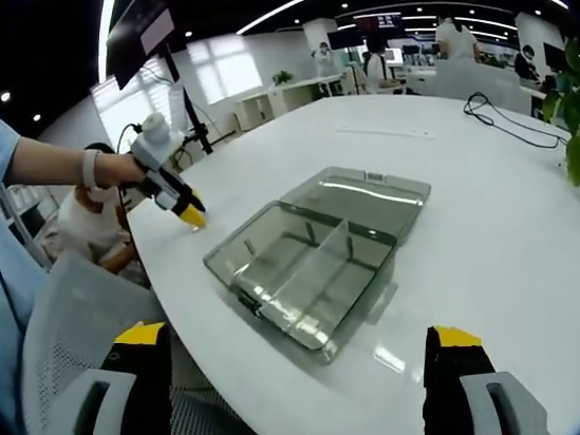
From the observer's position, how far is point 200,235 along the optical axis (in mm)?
353

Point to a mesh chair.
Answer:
[87, 319]

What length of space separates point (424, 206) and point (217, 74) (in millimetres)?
5163

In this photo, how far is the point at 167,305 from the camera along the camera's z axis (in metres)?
0.247

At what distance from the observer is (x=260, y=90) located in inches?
184.25

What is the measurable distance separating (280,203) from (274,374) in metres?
0.190

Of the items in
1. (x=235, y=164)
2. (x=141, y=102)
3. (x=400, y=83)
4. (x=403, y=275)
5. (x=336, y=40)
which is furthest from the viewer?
(x=141, y=102)

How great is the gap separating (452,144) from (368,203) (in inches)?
12.22

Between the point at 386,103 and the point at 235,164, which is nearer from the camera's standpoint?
the point at 235,164

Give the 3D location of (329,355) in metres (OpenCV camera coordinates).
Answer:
(0.031, 0.110, 0.153)

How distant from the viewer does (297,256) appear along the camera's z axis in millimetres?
252

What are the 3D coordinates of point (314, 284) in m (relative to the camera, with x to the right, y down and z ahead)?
(0.024, 0.066, 0.213)

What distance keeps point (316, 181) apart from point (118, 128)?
4744 millimetres

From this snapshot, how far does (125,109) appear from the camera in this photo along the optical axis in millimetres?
3108

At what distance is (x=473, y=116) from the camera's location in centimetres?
48.1

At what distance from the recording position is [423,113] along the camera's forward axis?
0.570 metres

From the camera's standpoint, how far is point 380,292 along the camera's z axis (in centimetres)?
18.4

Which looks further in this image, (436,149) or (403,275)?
(436,149)
